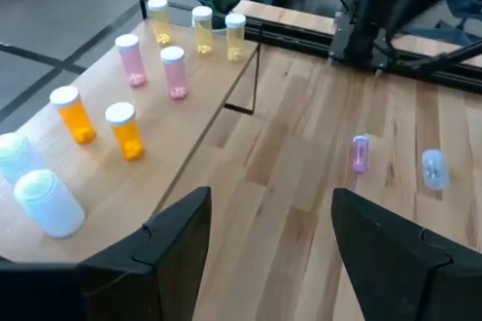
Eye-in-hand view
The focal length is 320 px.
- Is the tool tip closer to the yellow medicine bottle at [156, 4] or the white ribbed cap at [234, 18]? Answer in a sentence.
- The white ribbed cap is the closer one.
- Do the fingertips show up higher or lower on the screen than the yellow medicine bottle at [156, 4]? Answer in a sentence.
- The fingertips are lower in the image.
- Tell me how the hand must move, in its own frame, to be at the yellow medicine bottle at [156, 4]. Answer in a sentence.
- Move the gripper 139 mm left, 95 mm up and 379 mm forward.
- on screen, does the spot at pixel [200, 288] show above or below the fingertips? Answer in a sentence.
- The spot at pixel [200, 288] appears below the fingertips in the photo.
